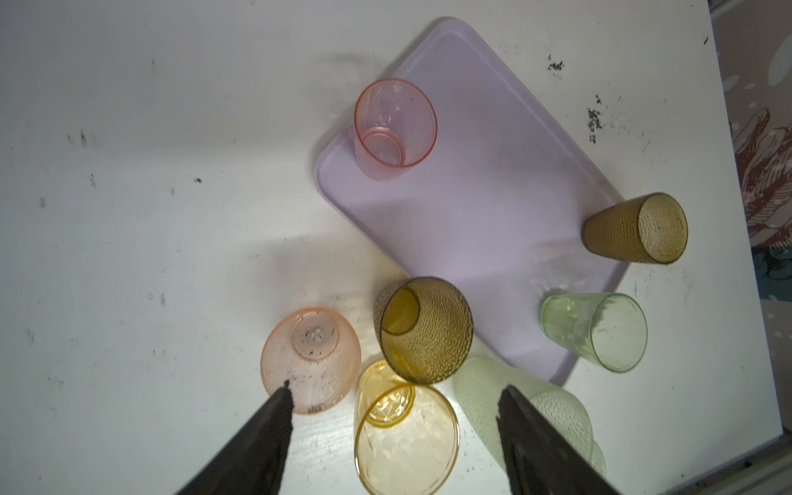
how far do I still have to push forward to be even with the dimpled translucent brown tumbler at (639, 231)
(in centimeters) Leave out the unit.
20.1
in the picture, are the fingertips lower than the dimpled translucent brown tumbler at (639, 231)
Yes.
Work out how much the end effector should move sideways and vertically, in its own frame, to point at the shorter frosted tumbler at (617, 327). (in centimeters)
right 25.4, down 13.4
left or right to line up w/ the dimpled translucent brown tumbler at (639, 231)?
right
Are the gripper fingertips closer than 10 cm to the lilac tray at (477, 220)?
No.
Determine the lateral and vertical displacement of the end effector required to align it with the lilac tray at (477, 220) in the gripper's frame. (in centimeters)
right 10.3, down 4.3
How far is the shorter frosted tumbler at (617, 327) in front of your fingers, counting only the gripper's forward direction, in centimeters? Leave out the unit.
17.5
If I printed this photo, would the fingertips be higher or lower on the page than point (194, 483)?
Higher.
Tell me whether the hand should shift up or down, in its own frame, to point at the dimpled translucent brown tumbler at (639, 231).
down
